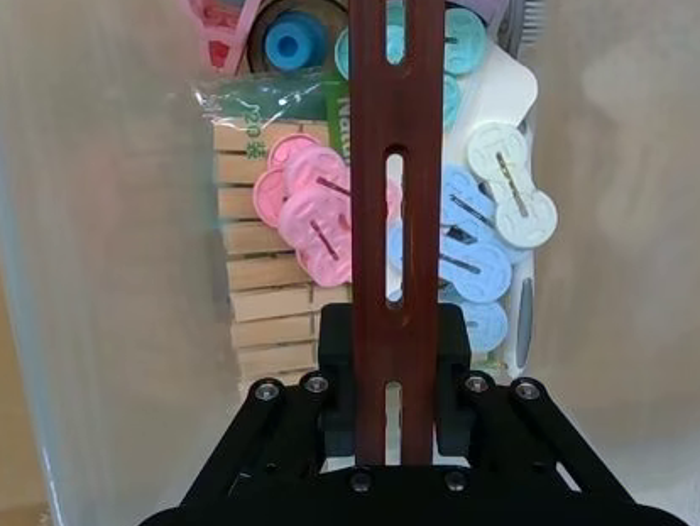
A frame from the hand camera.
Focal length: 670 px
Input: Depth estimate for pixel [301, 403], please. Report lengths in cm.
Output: Roughly 15.1 centimeters.
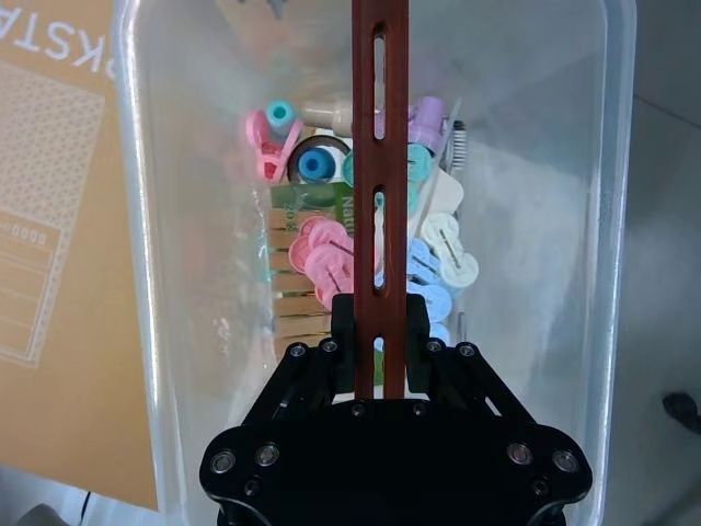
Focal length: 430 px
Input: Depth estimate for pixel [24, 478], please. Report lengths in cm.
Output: Roughly 64.4 centimeters.
